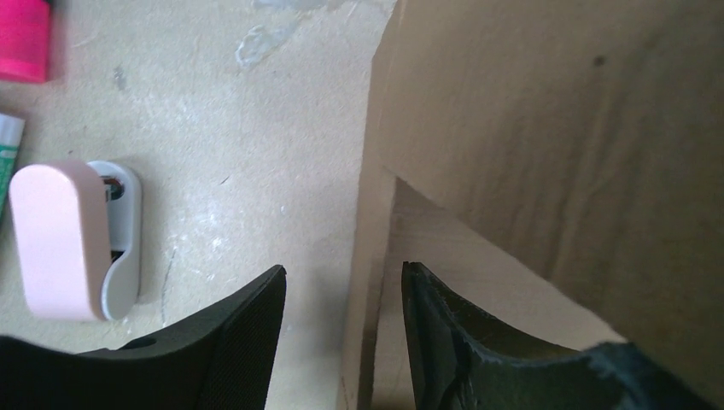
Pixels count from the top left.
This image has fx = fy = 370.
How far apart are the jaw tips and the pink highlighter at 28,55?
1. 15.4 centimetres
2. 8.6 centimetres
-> 1
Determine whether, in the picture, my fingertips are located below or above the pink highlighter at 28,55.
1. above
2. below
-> 2
